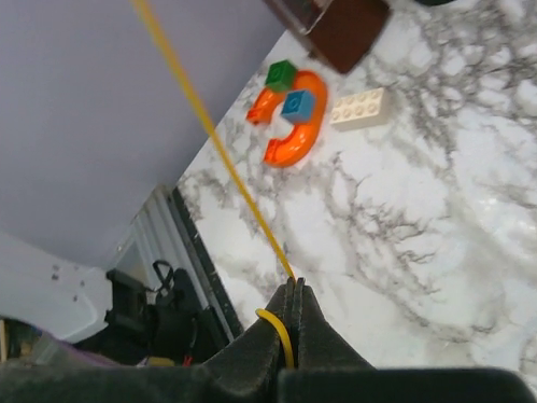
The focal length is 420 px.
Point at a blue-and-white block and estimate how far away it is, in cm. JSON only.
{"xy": [300, 101], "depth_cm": 48.6}
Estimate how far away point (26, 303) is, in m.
0.37
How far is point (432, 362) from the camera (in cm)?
34.2
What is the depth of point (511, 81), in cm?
36.4
